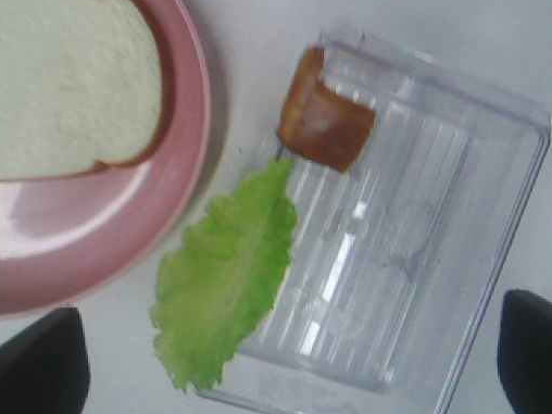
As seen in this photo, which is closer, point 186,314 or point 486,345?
point 186,314

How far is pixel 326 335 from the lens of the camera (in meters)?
0.33

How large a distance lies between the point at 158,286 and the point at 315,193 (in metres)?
0.13

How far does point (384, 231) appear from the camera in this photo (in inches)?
12.80

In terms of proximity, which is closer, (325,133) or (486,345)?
(325,133)

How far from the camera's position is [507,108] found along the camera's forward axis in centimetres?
32.9

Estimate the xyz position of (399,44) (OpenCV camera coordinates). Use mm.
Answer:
(72, -95, 315)

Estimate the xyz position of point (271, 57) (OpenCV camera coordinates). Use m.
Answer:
(-0.003, -0.085, 0.305)

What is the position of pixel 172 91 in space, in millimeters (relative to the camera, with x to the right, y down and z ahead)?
(-55, -61, 287)

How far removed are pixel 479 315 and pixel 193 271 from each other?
0.20m

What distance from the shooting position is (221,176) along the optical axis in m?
0.31

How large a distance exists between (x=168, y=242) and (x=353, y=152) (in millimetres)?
116

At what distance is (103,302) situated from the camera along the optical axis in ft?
0.99

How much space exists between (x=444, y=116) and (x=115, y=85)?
0.19 m

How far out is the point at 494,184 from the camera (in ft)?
1.09

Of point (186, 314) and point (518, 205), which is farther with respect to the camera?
point (518, 205)

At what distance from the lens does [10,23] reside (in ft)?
0.84

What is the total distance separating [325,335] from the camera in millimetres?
325

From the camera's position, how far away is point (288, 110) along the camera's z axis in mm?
222

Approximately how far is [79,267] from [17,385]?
0.20 metres

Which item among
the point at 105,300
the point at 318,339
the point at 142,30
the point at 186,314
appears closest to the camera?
the point at 186,314

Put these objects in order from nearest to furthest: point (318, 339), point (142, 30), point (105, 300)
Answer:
1. point (142, 30)
2. point (105, 300)
3. point (318, 339)

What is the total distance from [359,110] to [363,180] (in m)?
0.04
